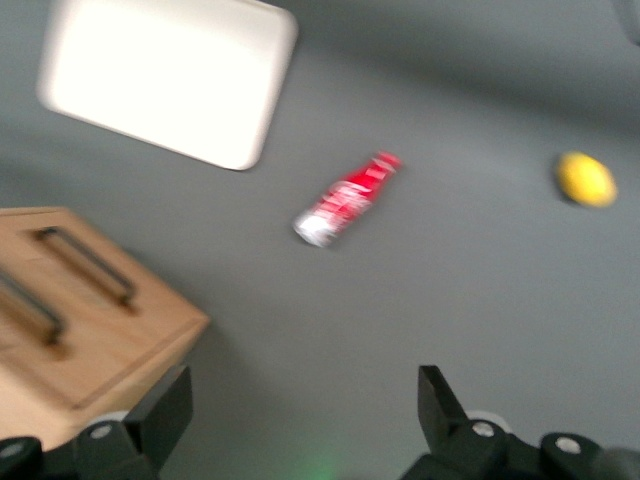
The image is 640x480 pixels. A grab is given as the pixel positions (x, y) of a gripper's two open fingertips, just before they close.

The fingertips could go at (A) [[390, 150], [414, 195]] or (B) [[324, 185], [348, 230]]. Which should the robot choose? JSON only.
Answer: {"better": "B", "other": "slips"}

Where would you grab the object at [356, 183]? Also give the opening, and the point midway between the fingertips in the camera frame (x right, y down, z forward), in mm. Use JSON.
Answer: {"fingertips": [[334, 180], [365, 212]], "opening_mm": 72, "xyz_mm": [41, -71, 624]}

